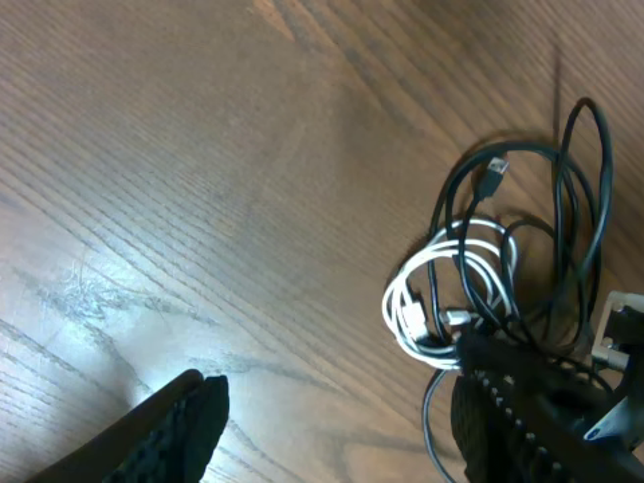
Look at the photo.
From where the picture was taken, pixel x=582, y=314 is about 0.34 metres away.
The distance from the camera to pixel x=407, y=252 comes out to 0.31 metres.
Measured point to point, pixel x=521, y=310 and pixel x=407, y=252 are 0.10 metres apart.
The camera sees pixel x=525, y=295 at a depth of 0.33 metres.
The distance between the lens and pixel x=475, y=85 is 0.30 metres.
From the viewpoint of this photo, pixel x=105, y=318 is 0.29 metres away.
